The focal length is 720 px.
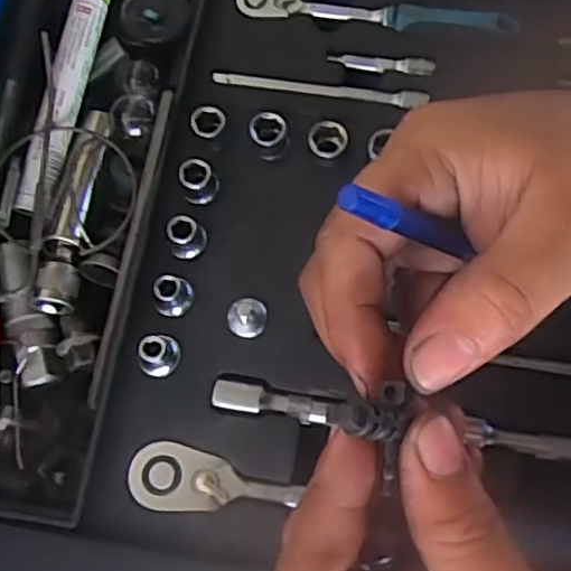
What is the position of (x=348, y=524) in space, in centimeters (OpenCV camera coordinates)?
(1.6, 6.1, 18.2)

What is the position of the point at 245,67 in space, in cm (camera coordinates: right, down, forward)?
(-1.8, -10.1, 33.5)

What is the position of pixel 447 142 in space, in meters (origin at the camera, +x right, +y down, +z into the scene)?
(0.045, -0.040, 0.199)

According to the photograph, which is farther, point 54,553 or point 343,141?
point 343,141

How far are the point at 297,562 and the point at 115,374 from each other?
0.453 ft

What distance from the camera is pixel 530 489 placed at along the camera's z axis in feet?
0.895

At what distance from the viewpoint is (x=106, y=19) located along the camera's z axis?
0.331 metres

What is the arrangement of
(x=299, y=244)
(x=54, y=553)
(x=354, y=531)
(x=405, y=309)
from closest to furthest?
(x=354, y=531) < (x=405, y=309) < (x=54, y=553) < (x=299, y=244)

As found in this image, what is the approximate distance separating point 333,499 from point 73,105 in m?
0.216

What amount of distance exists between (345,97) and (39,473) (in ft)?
0.678

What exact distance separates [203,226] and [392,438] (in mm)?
155

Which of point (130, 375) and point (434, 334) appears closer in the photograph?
point (434, 334)

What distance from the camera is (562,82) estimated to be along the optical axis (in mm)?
327

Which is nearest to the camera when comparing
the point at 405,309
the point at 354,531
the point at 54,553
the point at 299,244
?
the point at 354,531

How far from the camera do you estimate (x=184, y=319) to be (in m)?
0.300

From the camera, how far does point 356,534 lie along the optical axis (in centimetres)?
18.3

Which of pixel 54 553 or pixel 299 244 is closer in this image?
pixel 54 553

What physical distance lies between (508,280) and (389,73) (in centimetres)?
17.9

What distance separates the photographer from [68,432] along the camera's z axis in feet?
0.989

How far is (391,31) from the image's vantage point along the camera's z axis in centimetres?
33.7

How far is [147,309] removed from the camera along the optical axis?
301mm

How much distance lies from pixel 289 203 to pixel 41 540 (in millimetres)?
165

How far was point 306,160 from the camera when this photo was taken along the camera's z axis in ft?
1.043
